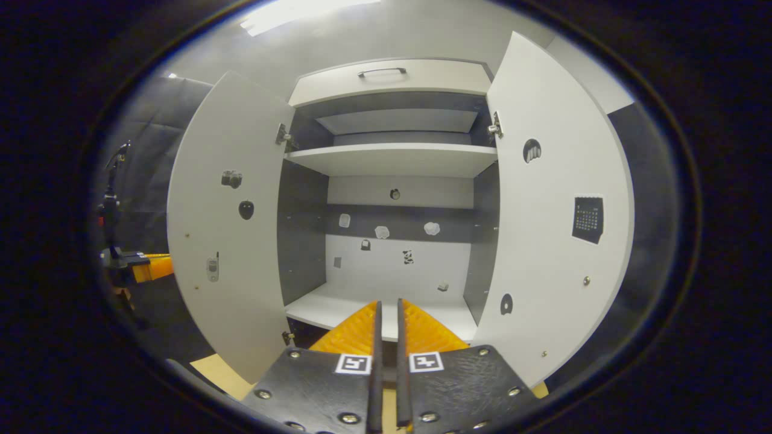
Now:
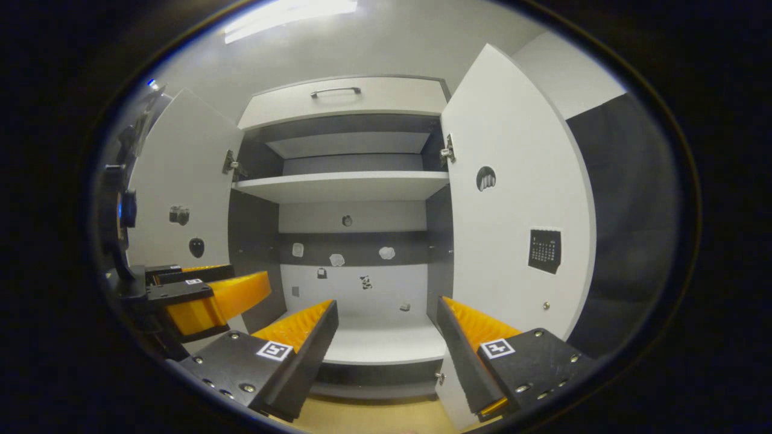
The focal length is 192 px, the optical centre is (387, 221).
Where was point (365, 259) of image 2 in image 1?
[409, 233]
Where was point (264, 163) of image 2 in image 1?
[315, 138]
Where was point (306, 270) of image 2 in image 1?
[350, 241]
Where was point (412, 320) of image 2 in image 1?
[448, 301]
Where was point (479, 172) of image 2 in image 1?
[526, 145]
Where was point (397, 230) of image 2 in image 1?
[444, 206]
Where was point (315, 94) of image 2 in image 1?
[362, 74]
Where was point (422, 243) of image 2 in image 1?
[468, 221]
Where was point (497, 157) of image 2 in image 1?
[541, 129]
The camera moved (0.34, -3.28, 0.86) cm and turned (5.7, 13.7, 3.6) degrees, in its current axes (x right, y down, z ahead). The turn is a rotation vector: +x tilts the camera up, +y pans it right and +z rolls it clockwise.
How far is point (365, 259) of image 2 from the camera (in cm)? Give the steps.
Same point in image 1: (409, 233)
Lens distortion: small
Corrected for the turn = (409, 233) rotated by (-5.7, -13.7, -3.6) degrees = (364, 252)
Disparity in y = 252 - 259 = -7 px, too small to triangulate
Estimated depth ~ 66.8 cm
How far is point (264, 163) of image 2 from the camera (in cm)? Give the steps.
Same point in image 1: (315, 138)
Lens distortion: too large to triangulate
Estimated depth ~ 50.1 cm
